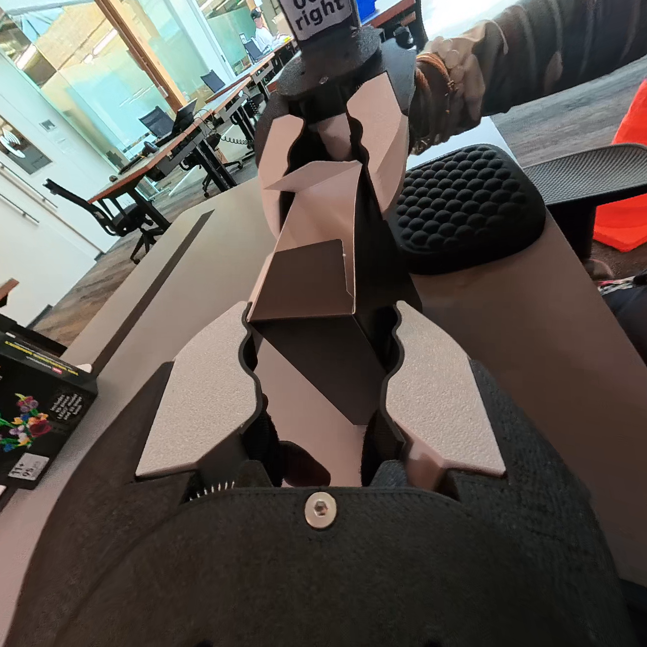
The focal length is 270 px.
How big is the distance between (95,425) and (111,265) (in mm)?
4421

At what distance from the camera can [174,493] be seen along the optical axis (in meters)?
0.056

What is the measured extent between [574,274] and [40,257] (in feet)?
17.591

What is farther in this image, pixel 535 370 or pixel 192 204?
pixel 192 204

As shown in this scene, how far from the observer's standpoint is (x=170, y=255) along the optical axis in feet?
1.985

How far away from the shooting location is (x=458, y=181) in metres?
0.270

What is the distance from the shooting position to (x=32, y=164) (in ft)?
12.160

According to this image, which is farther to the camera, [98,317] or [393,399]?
[98,317]

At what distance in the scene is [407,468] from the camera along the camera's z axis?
69mm

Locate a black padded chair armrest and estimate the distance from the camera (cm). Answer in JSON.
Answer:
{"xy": [465, 210], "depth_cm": 24.3}

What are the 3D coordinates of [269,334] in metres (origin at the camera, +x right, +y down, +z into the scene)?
(-0.022, 0.004, 0.109)

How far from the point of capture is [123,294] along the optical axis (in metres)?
0.574

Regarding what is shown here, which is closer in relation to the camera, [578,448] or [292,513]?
[292,513]

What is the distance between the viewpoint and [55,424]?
323mm

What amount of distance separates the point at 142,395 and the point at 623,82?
2435mm

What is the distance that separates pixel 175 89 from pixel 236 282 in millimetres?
4838

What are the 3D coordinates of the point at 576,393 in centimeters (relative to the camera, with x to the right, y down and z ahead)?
(13.6, 3.8, 14.6)

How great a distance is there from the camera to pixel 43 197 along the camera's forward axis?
377.0cm

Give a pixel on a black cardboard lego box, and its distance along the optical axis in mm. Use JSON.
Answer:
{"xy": [311, 353], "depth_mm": 116}

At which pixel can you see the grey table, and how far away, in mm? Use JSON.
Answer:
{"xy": [507, 350], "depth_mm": 175}
